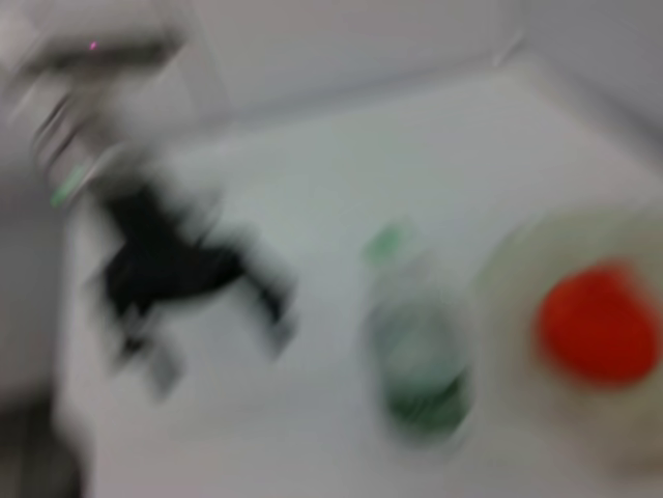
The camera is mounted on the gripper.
How far is pixel (349, 381) from where the picture was taken? Roughly is fine. Reply in plain English. The camera is 0.47 m from pixel (349, 381).
Which is nearer to us in this shot, pixel (300, 455) or the bottle at (414, 358)? Reply in plain English. The bottle at (414, 358) is closer.
How far from the camera would you say pixel (491, 60) is? Roughly is fine. Reply in plain English. Estimated at 0.87 m.
